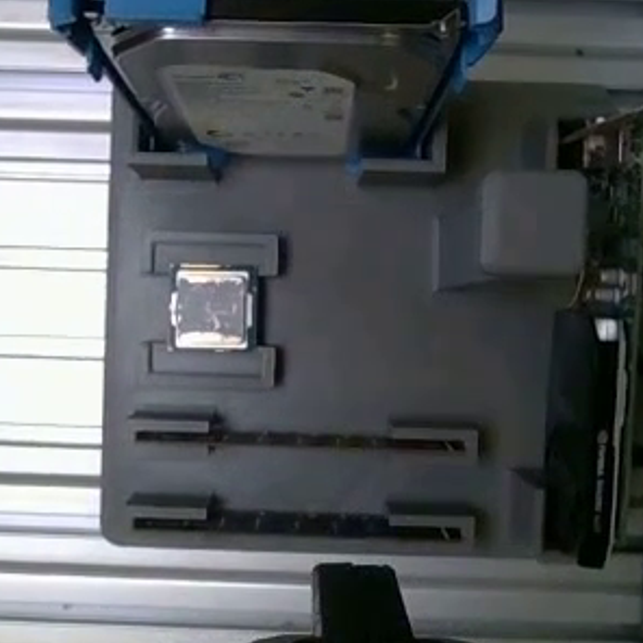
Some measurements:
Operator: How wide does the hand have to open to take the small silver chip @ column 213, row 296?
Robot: That'd be about 3.5 centimeters.
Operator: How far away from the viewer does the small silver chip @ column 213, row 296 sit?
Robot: 35.9 centimeters.
